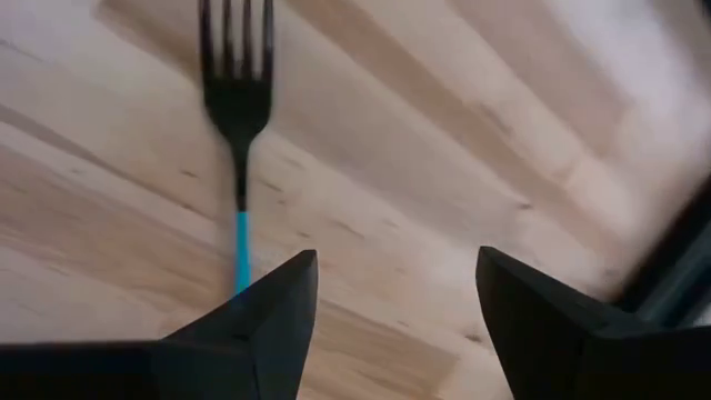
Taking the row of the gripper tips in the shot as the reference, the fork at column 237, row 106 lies above it.
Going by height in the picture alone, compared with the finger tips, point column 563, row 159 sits higher.
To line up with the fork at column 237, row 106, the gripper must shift left.
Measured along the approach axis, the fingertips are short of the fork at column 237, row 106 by 0.05 m.
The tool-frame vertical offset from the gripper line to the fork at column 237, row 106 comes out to 0.04 m up.
